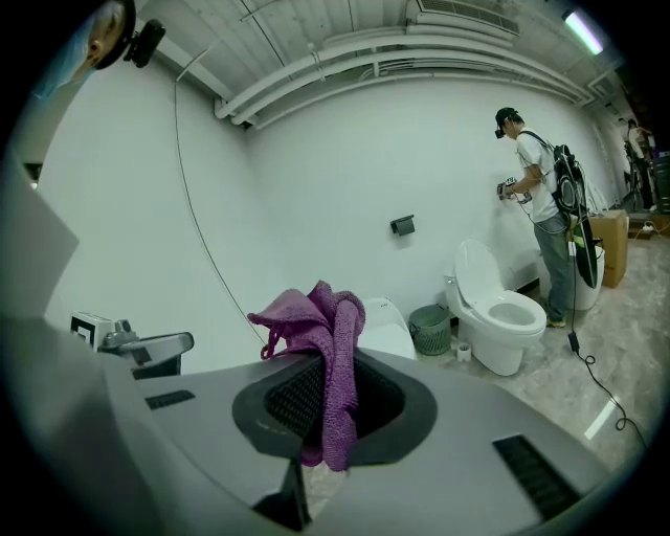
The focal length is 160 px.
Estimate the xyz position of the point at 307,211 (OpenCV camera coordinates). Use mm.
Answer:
(-262, -489, 1370)

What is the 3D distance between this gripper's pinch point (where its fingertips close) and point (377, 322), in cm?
102.8

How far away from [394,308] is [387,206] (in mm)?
821

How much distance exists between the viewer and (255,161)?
1.37m

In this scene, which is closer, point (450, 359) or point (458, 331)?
point (450, 359)

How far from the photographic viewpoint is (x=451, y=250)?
119.7 centimetres

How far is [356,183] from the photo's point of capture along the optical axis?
1.27m

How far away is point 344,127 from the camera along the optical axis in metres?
1.20

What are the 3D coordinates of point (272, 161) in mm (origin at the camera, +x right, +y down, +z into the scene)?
(-636, -1045, 1350)

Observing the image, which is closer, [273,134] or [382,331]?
[382,331]

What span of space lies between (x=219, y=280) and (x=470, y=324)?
1.54 metres

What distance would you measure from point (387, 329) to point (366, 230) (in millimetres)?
796

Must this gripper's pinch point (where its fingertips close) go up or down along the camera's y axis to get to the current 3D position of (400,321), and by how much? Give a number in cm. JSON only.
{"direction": "down", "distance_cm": 31.3}

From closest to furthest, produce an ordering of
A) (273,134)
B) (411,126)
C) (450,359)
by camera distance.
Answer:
(450,359), (411,126), (273,134)

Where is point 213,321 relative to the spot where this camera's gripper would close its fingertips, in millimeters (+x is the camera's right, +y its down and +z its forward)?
(-597, 221, 530)

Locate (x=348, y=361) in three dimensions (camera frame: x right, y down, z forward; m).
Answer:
(0.007, 0.059, 0.089)

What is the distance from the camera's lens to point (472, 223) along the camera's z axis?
3.695ft

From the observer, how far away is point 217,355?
1.929ft

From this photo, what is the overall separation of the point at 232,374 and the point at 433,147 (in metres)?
1.79

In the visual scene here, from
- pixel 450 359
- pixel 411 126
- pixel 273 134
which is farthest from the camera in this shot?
pixel 273 134

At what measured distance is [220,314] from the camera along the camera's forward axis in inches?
27.28

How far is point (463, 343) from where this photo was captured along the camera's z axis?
918 millimetres

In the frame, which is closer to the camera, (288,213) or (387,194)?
(387,194)

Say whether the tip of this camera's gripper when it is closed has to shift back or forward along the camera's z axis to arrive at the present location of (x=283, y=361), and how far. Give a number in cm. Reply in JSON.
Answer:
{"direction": "back", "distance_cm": 2.4}

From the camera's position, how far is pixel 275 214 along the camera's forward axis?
141.8cm

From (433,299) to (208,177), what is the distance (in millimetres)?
2024

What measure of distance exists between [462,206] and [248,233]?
1802mm
